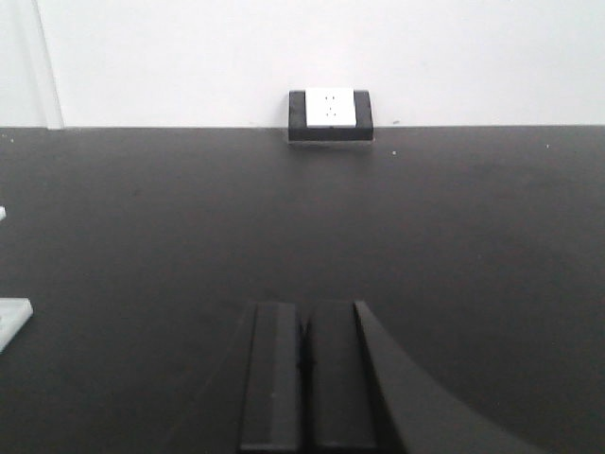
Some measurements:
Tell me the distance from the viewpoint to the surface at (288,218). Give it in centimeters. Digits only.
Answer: 54.6
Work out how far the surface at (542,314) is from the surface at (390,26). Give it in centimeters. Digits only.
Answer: 58.0
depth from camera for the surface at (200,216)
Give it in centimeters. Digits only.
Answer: 55.3
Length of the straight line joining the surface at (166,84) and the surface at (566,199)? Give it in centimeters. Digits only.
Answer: 66.4
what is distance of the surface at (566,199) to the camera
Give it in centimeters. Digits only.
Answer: 59.2
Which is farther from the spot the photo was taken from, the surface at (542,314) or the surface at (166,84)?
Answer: surface at (166,84)
